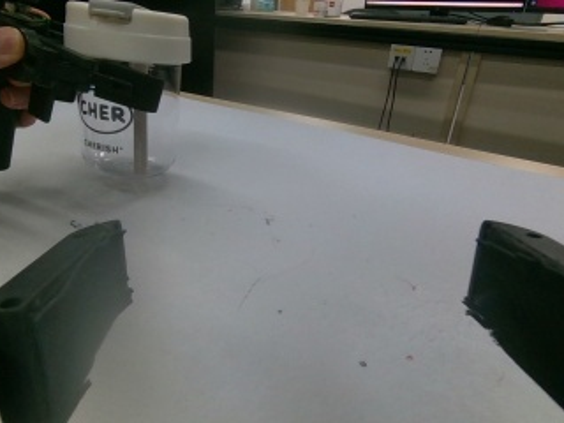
Of the spot at (168, 131) and the spot at (466, 180), nearest the camera position is the spot at (168, 131).
From the look of it, the spot at (371, 335) is 182 millimetres from the camera.
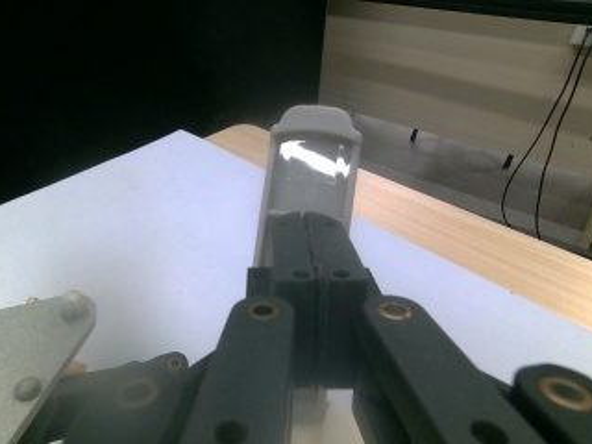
Of the spot at (420, 36) and the spot at (193, 50), nearest the camera position is the spot at (193, 50).
From the look of it, the spot at (420, 124) is 1446 millimetres from the camera.
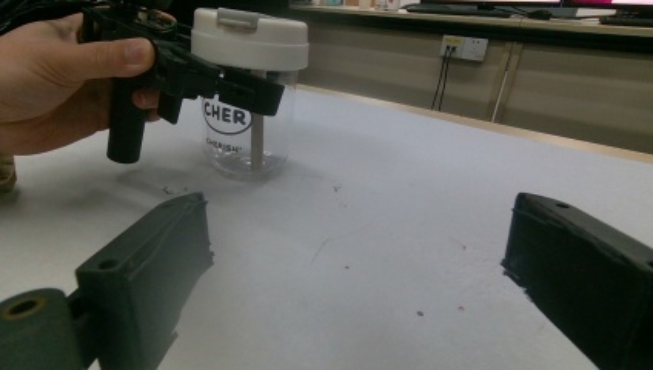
Of the spot at (606, 43) and the white lid at (248, 37), nearest the camera position is the white lid at (248, 37).
From the look of it, the spot at (424, 298) is 173 millimetres from the camera.
